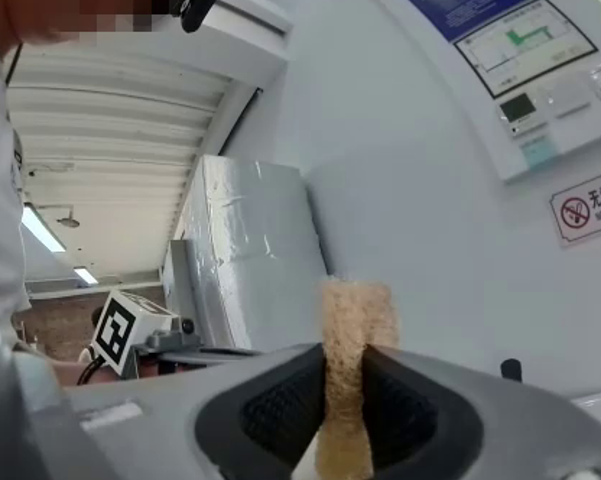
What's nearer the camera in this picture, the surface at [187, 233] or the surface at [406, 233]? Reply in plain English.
The nearer one is the surface at [406, 233].
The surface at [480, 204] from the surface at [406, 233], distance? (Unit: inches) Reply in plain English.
Approximately 8.3 in.
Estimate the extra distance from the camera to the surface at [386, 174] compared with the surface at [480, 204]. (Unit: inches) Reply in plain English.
7.8 in, approximately.
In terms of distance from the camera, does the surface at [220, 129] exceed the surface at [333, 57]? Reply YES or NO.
YES
